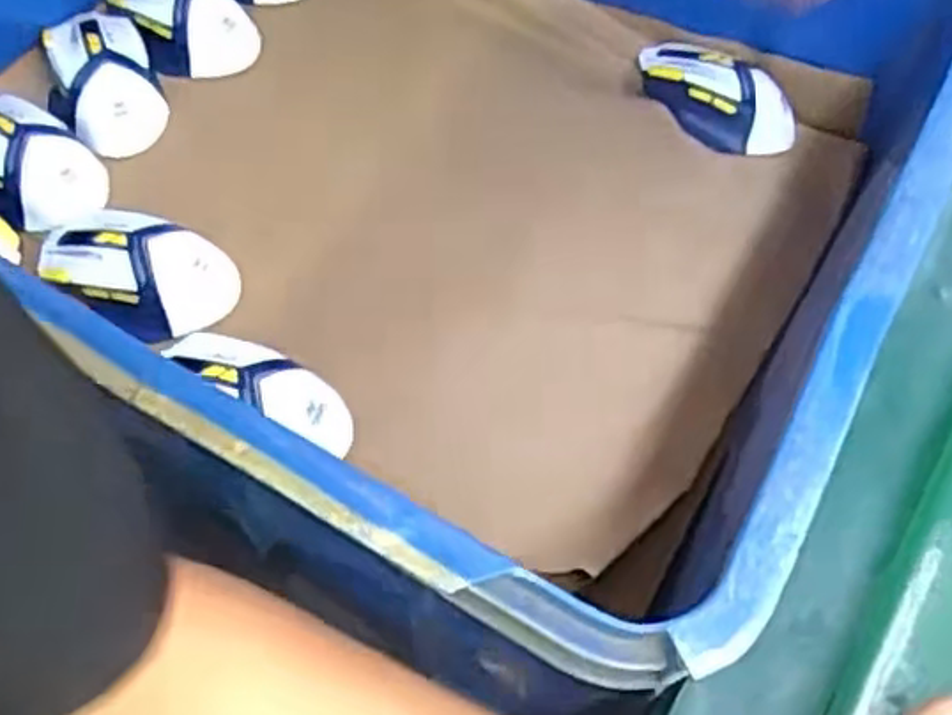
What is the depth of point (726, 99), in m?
0.713
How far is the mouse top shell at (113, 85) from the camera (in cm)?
71.7
